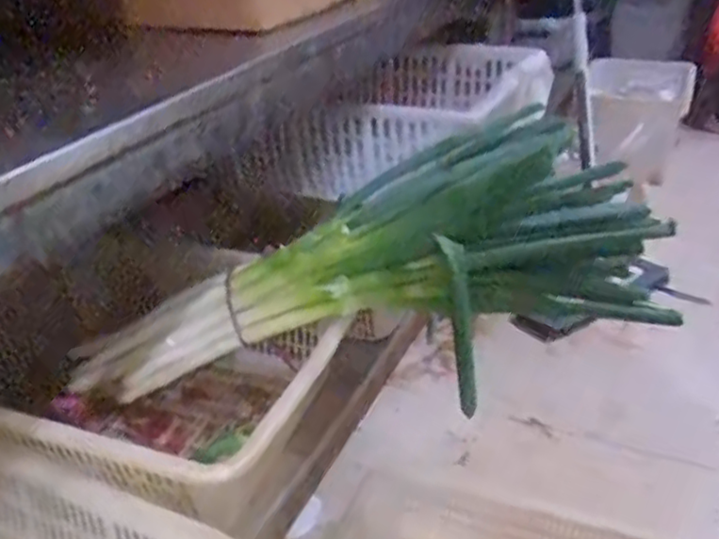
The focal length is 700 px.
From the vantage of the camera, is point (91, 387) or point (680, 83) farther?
point (680, 83)

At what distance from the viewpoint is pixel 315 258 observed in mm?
873

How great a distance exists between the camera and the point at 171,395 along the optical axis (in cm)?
91.9

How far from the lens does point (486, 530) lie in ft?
3.250

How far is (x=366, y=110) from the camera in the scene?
1.054 metres

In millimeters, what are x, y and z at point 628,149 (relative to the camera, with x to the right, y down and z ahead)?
(875, -391, 2266)

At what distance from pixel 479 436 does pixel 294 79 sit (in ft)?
2.324

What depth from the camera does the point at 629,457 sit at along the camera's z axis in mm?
1229

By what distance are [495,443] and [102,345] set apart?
27.86 inches

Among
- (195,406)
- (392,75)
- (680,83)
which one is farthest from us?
(680,83)

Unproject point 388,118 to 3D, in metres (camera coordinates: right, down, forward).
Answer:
(0.045, -0.231, 1.064)

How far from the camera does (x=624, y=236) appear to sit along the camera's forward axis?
75.6cm

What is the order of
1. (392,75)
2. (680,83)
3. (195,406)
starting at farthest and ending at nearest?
(680,83)
(392,75)
(195,406)

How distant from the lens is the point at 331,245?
86.3cm

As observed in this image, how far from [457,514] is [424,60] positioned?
34.01 inches

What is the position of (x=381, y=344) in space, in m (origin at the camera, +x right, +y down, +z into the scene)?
(0.027, 0.092, 0.852)

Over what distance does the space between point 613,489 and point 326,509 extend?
1.648 ft

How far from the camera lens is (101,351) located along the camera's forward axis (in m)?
0.957

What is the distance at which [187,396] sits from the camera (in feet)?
3.029

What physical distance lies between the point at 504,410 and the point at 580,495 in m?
0.193

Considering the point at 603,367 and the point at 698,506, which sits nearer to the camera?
the point at 698,506

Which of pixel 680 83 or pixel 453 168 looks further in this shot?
pixel 680 83

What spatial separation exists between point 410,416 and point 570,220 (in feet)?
2.259
